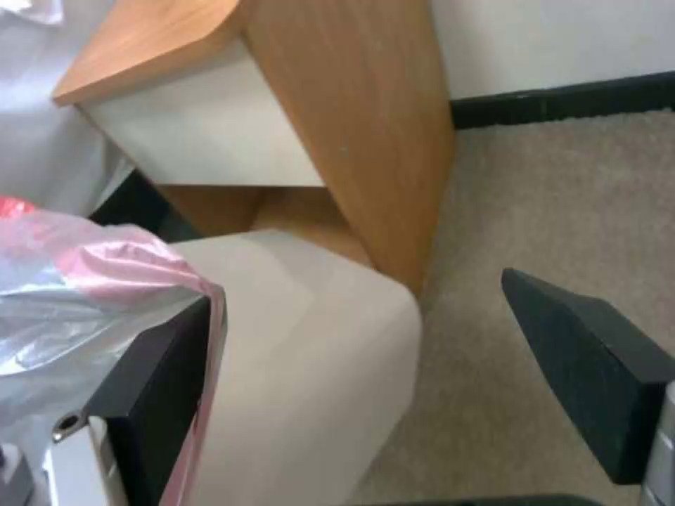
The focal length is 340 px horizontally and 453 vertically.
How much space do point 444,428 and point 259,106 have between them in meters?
0.42

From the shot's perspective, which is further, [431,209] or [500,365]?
[431,209]

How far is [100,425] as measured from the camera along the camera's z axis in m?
0.07

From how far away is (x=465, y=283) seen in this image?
578mm

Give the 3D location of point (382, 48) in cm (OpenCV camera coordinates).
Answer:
(5.9, -20.1, 44.4)

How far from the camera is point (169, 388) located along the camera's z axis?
0.09m

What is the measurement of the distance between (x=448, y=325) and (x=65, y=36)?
2.328ft

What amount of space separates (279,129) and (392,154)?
0.20 metres

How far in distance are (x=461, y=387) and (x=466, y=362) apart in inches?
1.17

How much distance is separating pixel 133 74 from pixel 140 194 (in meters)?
0.34

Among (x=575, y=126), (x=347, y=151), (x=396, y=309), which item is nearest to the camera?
(x=396, y=309)

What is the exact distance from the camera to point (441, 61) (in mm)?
623

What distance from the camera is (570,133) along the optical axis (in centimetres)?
58.7

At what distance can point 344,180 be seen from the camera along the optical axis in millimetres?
397

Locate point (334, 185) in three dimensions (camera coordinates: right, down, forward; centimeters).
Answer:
(-0.4, -5.8, 38.4)

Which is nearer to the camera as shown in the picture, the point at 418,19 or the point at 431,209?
the point at 418,19

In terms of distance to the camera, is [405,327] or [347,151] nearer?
[405,327]

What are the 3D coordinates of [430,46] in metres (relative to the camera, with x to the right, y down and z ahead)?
(0.157, -0.266, 0.579)

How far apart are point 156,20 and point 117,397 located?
38.5 centimetres

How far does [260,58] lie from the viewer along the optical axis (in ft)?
0.95

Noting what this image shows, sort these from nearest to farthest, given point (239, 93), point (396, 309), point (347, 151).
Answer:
point (396, 309), point (239, 93), point (347, 151)

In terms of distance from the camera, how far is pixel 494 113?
2.158 feet

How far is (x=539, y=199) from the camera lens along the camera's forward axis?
1.870ft
